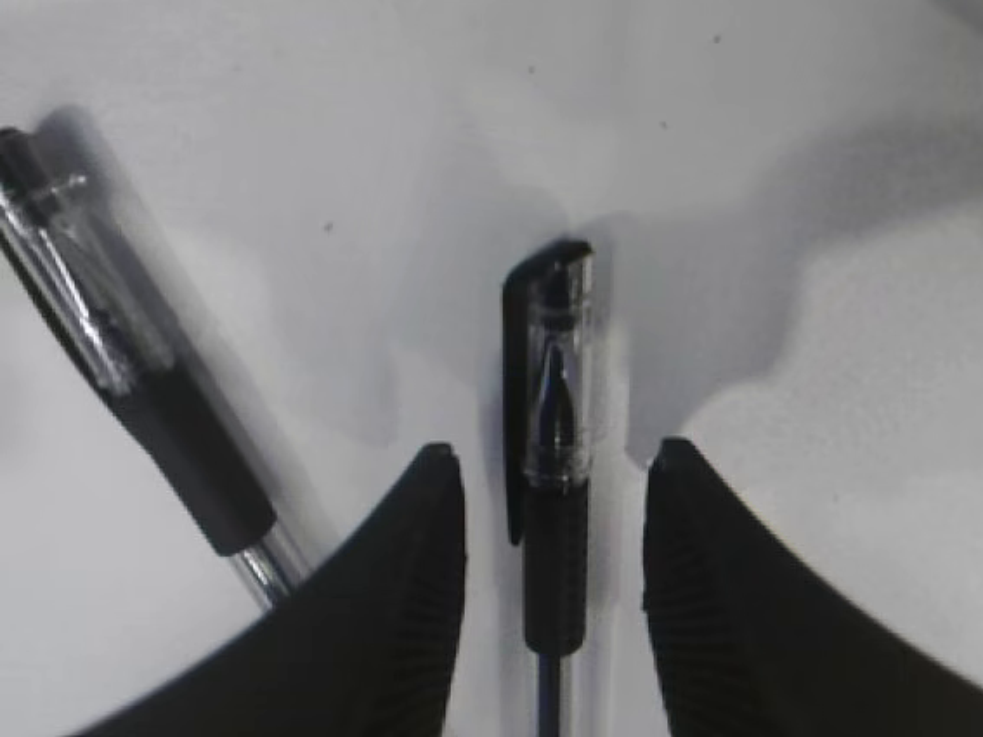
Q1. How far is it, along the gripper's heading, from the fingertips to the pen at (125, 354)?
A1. I'd say 9 mm.

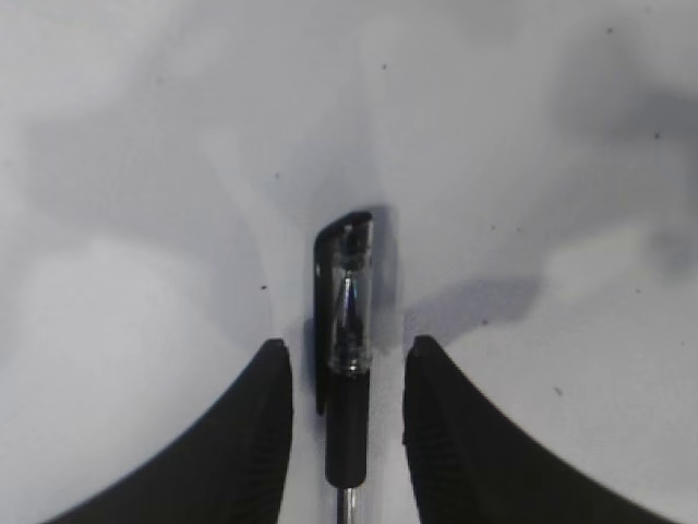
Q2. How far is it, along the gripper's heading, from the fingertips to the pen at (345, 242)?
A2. I'd say 6 mm.

